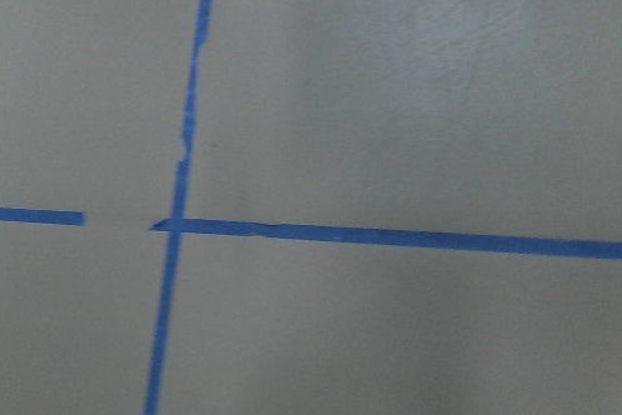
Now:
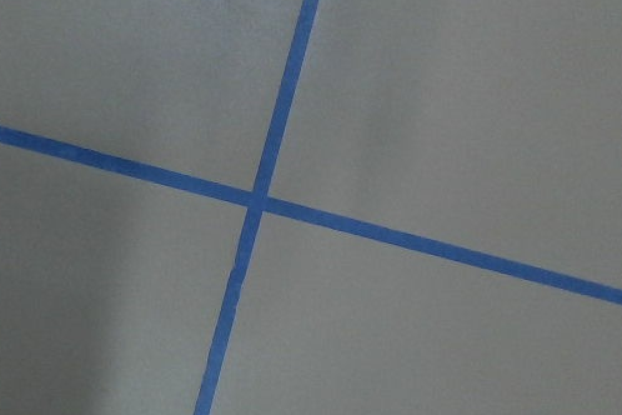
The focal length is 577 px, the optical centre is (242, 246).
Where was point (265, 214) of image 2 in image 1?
out of view
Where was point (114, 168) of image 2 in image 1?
out of view
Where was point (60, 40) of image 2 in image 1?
[580, 142]
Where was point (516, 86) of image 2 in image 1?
out of view
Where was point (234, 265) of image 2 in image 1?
out of view
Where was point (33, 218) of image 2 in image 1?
[591, 328]
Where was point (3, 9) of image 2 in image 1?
[513, 126]
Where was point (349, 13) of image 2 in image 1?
out of view
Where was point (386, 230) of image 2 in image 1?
out of view
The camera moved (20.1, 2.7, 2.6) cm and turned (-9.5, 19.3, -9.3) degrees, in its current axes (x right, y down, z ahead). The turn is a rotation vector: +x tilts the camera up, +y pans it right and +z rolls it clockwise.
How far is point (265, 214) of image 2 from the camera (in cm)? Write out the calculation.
Same point in image 1: out of view, so can't triangulate
Depth by eye ~ 36.6 cm
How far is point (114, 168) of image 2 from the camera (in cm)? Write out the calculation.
Same point in image 1: out of view, so can't triangulate
Depth by eye ~ 35.6 cm
